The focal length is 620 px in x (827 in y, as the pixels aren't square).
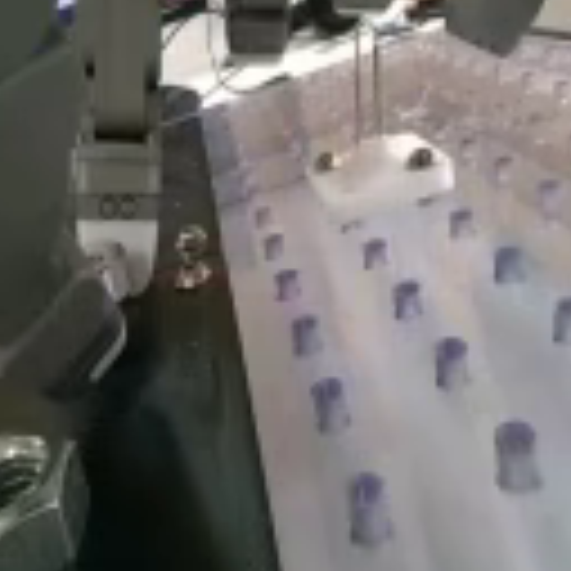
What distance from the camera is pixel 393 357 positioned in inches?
5.06

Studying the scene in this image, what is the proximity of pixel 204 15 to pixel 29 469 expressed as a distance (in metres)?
0.975

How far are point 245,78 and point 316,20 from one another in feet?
0.563

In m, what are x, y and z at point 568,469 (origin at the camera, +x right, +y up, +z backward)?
(0.041, -0.020, -0.096)

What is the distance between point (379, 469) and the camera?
10.5 cm

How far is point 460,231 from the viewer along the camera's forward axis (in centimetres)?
16.5

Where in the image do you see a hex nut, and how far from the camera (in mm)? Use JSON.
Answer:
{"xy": [6, 519], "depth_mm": 70}

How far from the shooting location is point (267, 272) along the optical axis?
174mm

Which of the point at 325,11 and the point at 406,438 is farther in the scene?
the point at 325,11

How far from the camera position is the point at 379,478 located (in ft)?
0.330

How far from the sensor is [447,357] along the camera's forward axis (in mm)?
121

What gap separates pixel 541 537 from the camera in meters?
0.088

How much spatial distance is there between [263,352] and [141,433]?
3.7cm

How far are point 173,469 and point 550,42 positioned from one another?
269 millimetres

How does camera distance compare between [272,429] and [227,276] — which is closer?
[272,429]

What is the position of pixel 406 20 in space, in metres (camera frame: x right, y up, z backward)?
(0.174, 0.289, -0.896)

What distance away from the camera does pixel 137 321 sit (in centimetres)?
15.0

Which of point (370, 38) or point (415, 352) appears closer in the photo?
point (415, 352)
